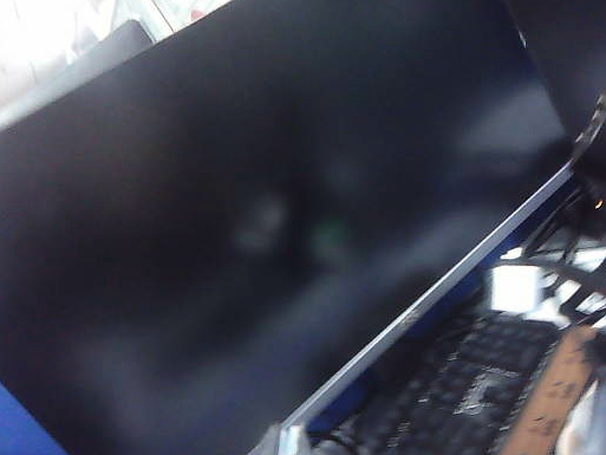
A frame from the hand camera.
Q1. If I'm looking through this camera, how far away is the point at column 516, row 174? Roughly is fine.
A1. Close to 609 millimetres.

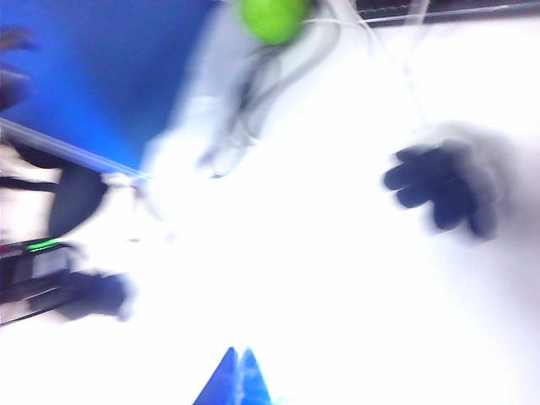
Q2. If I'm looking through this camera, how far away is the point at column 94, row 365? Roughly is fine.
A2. Close to 566 millimetres.

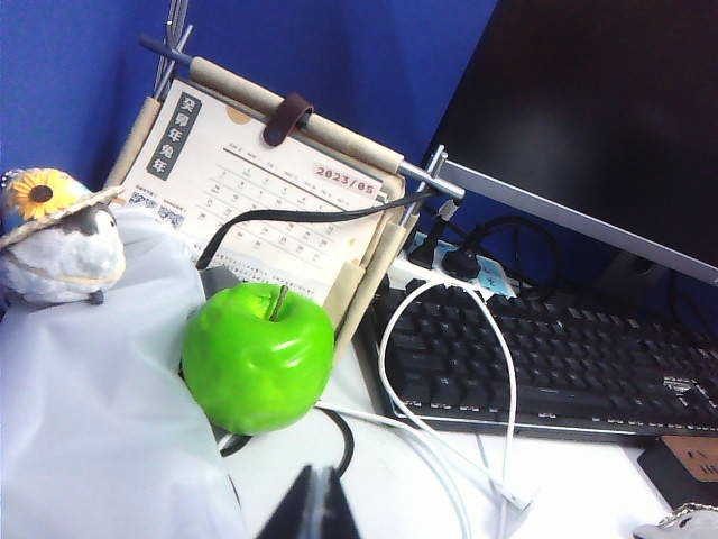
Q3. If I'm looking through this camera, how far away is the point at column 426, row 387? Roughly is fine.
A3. Close to 348 millimetres.

